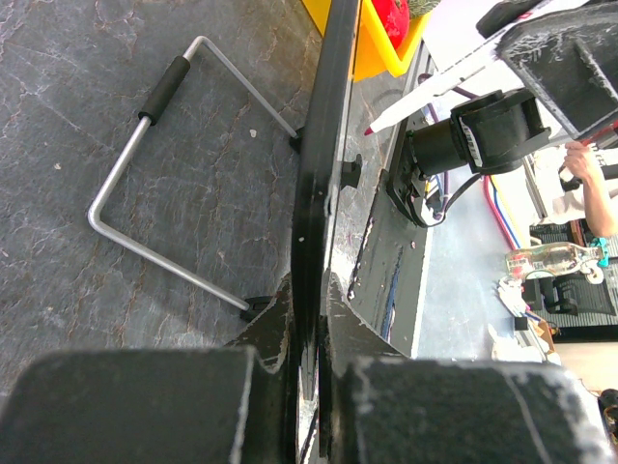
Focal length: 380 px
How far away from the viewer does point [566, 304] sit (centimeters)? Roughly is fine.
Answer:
Approximately 387cm.
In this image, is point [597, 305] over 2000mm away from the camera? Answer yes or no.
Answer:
Yes.
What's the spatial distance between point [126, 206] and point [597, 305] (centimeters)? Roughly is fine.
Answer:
Approximately 424cm.
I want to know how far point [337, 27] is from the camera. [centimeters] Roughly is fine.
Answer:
Approximately 9cm.
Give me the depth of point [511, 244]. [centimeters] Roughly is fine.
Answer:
Approximately 88cm.
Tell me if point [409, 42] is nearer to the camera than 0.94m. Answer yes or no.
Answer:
Yes.
